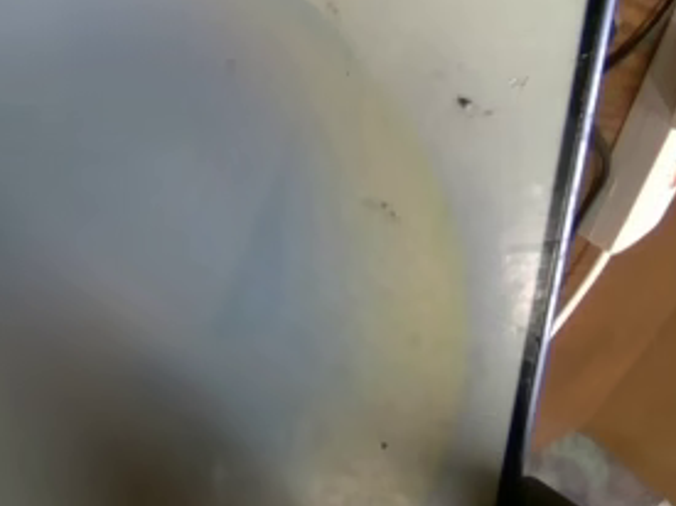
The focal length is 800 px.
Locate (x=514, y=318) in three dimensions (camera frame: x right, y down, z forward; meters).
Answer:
(0.017, 0.006, 0.083)

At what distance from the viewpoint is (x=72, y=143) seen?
6.8cm

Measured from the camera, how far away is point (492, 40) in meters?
0.072

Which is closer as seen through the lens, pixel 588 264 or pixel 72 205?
pixel 72 205

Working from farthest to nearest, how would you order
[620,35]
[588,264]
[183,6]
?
1. [588,264]
2. [620,35]
3. [183,6]

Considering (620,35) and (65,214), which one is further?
(620,35)

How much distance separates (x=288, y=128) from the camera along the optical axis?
72 millimetres

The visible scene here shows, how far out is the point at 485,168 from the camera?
76 mm

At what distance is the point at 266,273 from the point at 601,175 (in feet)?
1.436

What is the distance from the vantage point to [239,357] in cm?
7.9

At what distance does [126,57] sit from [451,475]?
0.179ft

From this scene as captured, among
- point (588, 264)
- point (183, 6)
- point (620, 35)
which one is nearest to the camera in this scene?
point (183, 6)

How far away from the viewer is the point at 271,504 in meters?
0.086

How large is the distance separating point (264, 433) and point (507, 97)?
0.133 ft

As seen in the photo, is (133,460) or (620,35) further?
(620,35)

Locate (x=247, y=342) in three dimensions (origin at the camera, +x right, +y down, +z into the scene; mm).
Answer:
(-9, 9, 79)

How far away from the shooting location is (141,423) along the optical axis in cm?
8.0

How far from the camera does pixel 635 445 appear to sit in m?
0.945

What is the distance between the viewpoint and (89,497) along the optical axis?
8.2cm

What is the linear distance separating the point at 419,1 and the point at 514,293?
0.030 m

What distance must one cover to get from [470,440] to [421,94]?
3.7 cm

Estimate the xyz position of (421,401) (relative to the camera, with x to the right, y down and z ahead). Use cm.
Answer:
(0.8, 1.5, 8.5)

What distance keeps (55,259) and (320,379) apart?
2.9cm
